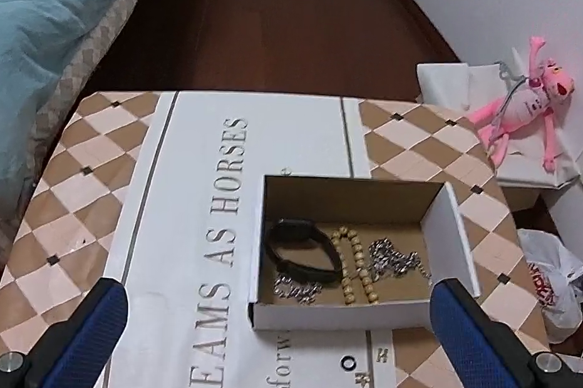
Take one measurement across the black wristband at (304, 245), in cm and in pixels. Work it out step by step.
True span ≈ 5.7 cm
Endpoints: (301, 282), (306, 221)
Span in pixels = sqrt((306 - 301)^2 + (282 - 221)^2) = 61 px
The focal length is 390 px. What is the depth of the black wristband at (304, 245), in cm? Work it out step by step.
Depth = focal length * true span / span in pixels = 390 * 5.7 / 61 = 36.4 cm
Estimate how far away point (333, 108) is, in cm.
50.8
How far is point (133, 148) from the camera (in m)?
0.445
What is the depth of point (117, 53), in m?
1.376
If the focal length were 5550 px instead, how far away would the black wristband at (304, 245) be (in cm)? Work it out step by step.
Depth = focal length * true span / span in pixels = 5550 * 5.7 / 61 = 518.6 cm
